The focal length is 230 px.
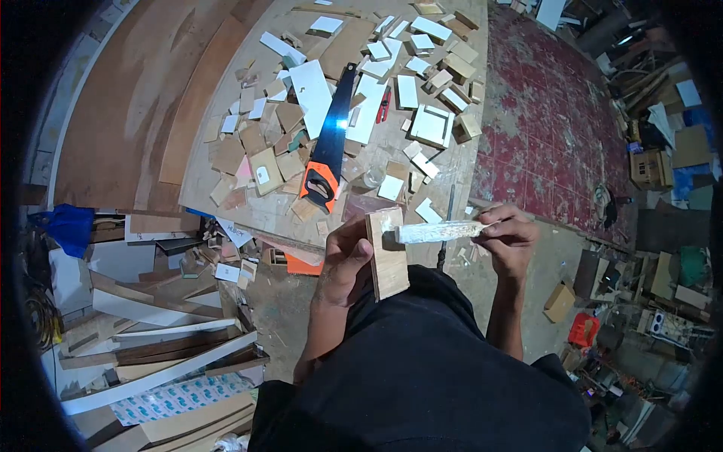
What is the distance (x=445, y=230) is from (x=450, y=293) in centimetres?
24.1

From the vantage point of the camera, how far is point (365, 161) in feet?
2.48

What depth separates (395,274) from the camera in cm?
26.1

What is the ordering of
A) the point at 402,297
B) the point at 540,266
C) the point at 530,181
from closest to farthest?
the point at 402,297
the point at 530,181
the point at 540,266

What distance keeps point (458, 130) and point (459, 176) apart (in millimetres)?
181

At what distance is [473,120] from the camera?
0.72 metres

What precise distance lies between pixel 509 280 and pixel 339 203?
0.58 metres

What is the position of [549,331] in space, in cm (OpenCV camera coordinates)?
(170.4, 94.6, 162.7)

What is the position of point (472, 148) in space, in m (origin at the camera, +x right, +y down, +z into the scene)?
(0.365, -0.315, 0.766)

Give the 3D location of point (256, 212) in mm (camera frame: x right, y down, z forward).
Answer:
(-416, -77, 743)

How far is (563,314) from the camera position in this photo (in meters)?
1.57

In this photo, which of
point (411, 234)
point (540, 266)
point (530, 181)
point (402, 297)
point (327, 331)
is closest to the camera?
point (411, 234)

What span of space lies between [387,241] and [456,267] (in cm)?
143.0

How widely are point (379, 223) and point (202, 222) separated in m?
1.73

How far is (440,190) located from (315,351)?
646mm

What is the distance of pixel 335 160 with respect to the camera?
71.9 cm

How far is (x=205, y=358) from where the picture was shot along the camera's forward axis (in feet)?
3.55

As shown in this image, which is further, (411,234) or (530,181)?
(530,181)

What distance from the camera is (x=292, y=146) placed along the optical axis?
724 mm

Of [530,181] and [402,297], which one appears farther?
[530,181]

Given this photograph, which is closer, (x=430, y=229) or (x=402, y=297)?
(x=430, y=229)

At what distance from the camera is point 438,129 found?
0.74m

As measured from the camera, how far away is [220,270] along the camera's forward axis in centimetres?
137.3
